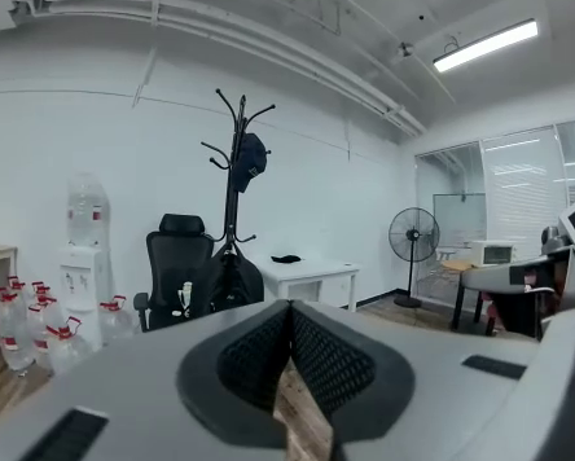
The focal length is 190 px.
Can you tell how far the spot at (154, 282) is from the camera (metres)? 1.23 m
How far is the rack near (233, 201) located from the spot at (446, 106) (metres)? 3.49 m
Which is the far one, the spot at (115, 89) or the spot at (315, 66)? the spot at (315, 66)
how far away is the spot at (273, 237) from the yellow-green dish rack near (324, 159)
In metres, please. I'd need a view that shows the yellow-green dish rack, and this one doesn't.
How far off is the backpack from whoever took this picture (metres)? 0.77 m
